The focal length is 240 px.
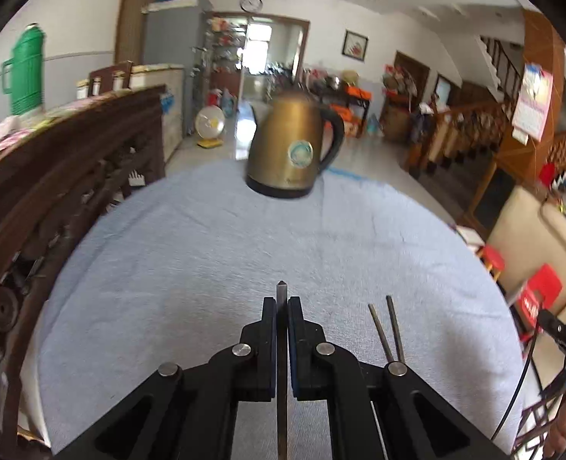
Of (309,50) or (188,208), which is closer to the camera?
(188,208)

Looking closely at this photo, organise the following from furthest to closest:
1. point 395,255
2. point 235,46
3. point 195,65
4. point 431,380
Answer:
point 235,46, point 195,65, point 395,255, point 431,380

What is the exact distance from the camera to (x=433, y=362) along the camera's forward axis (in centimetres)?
23.5

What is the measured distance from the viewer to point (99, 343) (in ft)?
0.608

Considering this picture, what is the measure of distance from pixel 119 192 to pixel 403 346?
2.227 feet

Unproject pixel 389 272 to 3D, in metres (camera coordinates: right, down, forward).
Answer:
(0.179, 0.069, 0.361)

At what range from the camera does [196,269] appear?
0.304m

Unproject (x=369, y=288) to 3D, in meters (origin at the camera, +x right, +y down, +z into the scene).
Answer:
(0.130, 0.086, 0.327)

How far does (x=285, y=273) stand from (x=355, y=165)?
255.7 centimetres

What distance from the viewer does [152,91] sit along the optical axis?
523 millimetres

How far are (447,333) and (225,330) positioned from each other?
0.327 m

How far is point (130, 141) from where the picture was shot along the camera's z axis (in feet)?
1.596

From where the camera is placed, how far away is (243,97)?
4.106 m

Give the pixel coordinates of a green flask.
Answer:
(26, 73)

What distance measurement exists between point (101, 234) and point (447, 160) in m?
3.653

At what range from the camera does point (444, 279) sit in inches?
14.58

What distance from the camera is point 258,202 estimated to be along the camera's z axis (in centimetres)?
45.5

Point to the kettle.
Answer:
(291, 149)

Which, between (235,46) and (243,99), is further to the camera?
(243,99)
